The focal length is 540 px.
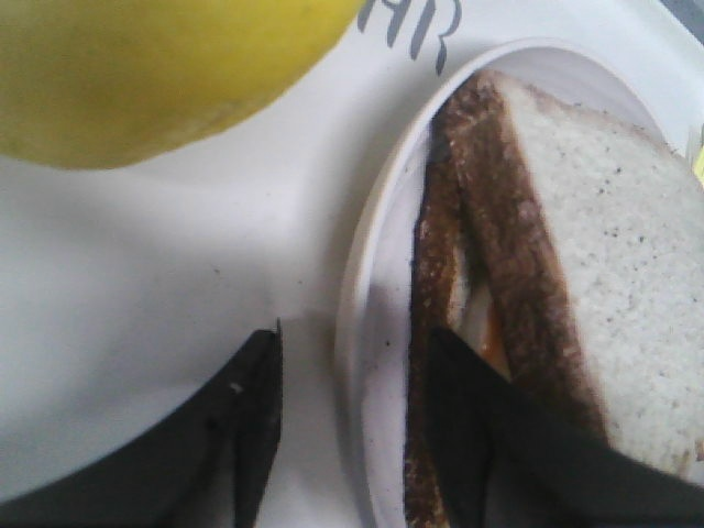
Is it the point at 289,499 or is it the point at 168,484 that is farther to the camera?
the point at 289,499

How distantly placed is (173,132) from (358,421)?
7.6 cm

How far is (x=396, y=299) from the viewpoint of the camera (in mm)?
156

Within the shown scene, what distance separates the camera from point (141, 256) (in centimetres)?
11.6

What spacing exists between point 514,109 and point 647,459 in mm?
90

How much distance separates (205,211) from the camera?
4.94 inches

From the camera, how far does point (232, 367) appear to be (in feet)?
0.321

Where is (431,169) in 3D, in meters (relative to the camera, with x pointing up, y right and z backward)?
(0.020, 0.023, -0.156)

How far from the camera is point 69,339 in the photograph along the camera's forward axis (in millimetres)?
106

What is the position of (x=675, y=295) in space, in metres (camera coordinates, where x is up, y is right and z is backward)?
(-0.016, 0.095, -0.159)

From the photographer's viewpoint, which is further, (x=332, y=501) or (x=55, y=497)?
(x=332, y=501)

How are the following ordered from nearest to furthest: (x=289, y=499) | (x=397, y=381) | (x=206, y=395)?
(x=206, y=395) → (x=289, y=499) → (x=397, y=381)

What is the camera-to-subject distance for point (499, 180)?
0.453ft

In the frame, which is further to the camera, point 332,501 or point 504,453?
point 332,501

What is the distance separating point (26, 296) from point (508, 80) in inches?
4.95

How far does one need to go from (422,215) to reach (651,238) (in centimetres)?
6.9

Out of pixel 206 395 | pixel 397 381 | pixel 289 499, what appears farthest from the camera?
pixel 397 381

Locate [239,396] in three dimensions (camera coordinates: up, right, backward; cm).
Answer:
(-2.6, -1.8, -8.8)

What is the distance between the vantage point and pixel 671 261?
6.48 inches

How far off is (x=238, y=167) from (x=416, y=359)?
0.071 metres

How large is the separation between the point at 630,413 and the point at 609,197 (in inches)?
2.38

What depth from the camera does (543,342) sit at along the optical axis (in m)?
0.125

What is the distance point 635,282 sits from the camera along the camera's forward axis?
0.147 m
